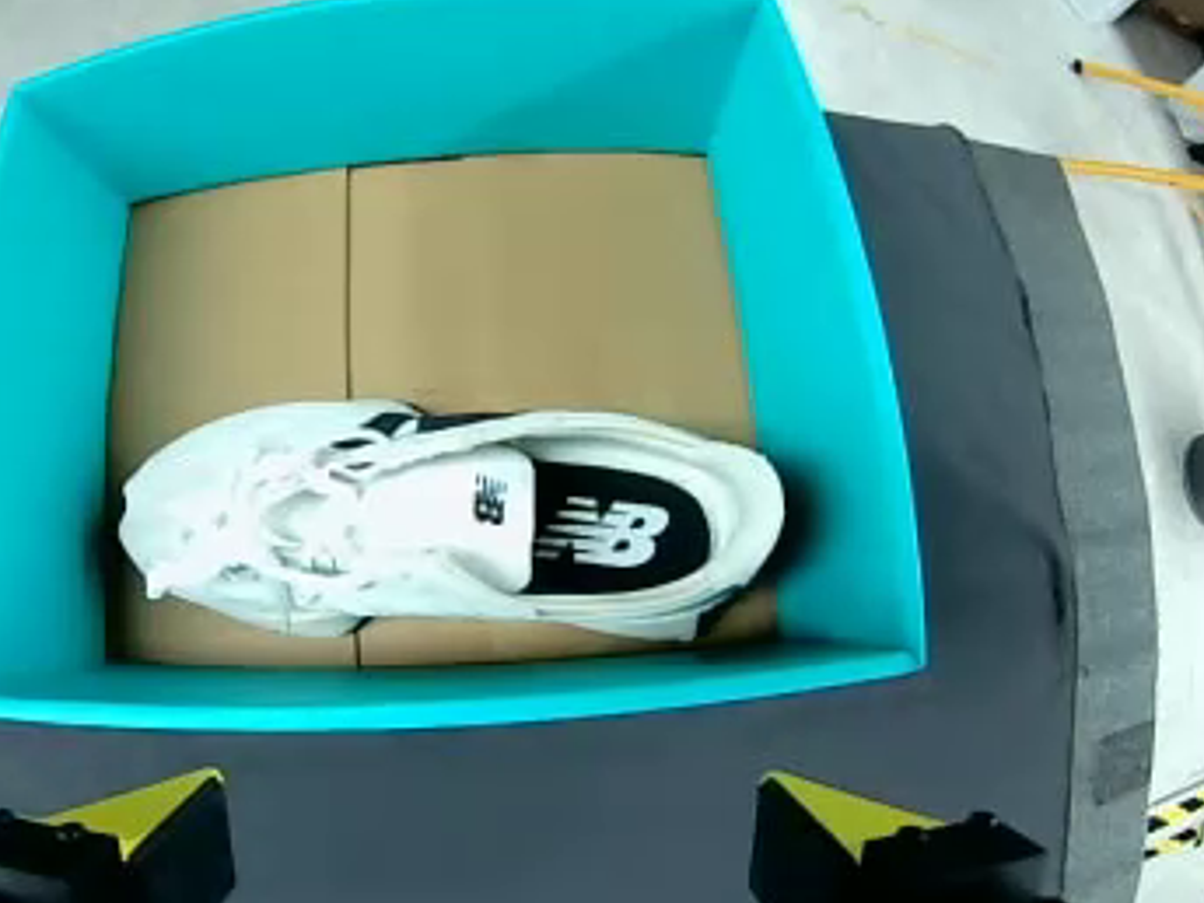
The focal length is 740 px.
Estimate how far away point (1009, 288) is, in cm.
37.9
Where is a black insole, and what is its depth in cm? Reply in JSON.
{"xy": [617, 530], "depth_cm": 31.3}
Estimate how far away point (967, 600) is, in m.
0.356
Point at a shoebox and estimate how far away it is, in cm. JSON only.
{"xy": [561, 190], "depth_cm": 38.3}
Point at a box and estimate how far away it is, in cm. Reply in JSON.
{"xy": [498, 68], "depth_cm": 31.1}
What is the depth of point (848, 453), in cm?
26.3
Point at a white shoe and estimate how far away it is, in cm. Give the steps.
Position in the image: (288, 516)
Endpoints: (450, 615), (452, 419)
Apparent size = sqrt((452 - 450)^2 + (615 - 419)^2) = 196 px
True size ≈ 7.3 cm
Distance = focal length * true size / apparent size = 740 * 7.3 / 196 = 27.6 cm
